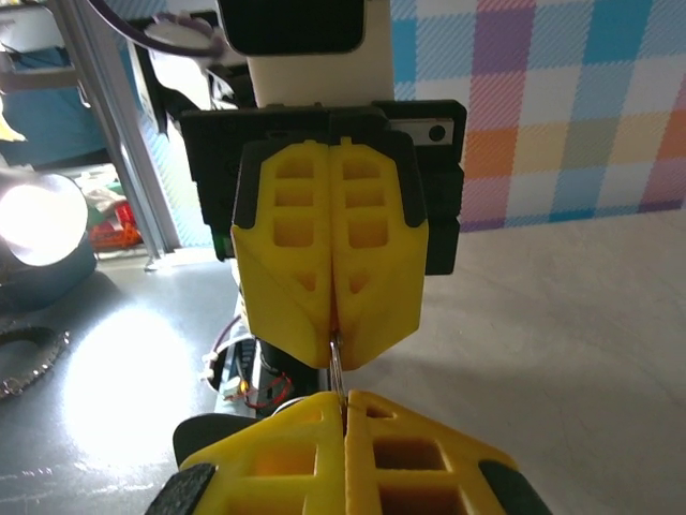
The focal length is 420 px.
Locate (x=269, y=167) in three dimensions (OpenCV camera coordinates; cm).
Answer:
(-2.0, -2.6, 12.1)

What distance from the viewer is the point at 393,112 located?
0.508 feet

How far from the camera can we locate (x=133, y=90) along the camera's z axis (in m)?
0.631

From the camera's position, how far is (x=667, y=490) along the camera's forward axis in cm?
36.1

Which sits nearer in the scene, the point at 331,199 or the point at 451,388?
the point at 331,199

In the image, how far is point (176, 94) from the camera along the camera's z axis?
0.399m

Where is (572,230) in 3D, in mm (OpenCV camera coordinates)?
(402, -50, 717)

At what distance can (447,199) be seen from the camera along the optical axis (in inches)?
6.33

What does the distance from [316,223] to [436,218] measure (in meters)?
0.070

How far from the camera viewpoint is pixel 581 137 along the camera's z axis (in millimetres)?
717

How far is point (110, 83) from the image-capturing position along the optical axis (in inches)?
24.37

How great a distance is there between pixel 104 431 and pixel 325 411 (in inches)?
19.06

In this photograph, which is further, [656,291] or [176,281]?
[176,281]

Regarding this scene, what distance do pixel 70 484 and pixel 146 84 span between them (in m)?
0.405

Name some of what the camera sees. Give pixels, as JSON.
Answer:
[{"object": "keyring", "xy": [338, 364]}]

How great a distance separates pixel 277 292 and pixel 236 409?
1.368 ft

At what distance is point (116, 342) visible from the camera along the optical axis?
0.577m
